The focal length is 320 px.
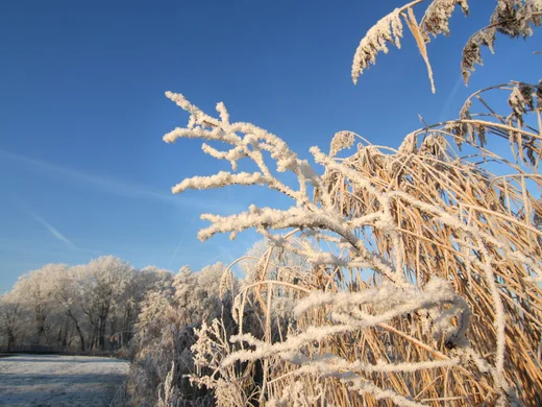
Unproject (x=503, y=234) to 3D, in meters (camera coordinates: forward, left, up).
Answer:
(1.17, -0.82, -0.11)

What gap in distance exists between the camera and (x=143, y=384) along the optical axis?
6316 mm

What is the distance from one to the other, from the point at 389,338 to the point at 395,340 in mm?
94

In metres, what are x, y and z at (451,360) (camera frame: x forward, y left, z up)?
(0.68, -0.37, -0.32)

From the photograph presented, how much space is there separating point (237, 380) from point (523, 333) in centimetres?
238

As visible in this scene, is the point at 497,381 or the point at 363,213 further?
the point at 363,213

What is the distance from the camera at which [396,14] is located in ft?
6.61

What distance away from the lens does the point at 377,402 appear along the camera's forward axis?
1.41 metres

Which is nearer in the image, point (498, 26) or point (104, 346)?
point (498, 26)

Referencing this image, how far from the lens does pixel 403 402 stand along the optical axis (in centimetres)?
67

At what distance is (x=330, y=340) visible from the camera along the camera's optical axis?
1655 mm

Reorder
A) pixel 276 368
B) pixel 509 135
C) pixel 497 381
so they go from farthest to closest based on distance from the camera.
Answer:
1. pixel 276 368
2. pixel 509 135
3. pixel 497 381

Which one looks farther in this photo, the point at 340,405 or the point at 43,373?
the point at 43,373

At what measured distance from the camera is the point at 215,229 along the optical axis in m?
0.65

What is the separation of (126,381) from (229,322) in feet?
12.5

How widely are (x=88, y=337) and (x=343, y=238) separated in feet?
159

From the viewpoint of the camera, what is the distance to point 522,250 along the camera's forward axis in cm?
110

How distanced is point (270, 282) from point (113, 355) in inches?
1193

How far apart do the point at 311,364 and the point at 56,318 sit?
1814 inches

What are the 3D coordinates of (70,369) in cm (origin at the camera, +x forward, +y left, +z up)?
(1410, 916, -758)

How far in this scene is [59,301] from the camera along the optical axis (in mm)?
34663

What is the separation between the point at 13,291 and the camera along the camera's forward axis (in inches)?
1345

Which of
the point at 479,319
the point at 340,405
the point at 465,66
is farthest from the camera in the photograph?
the point at 465,66
